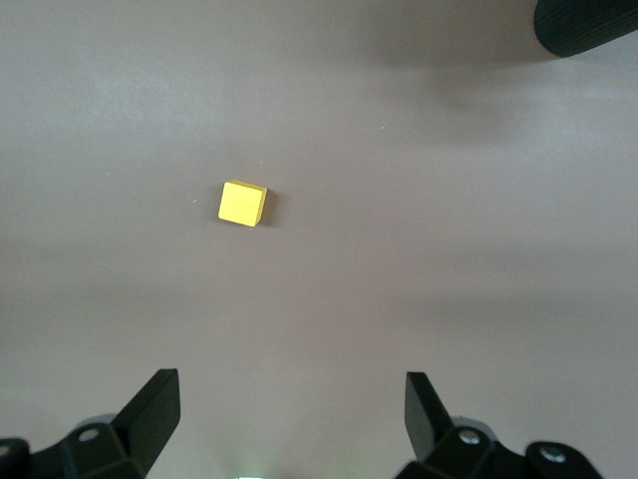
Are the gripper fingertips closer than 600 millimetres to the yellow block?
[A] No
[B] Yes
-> B
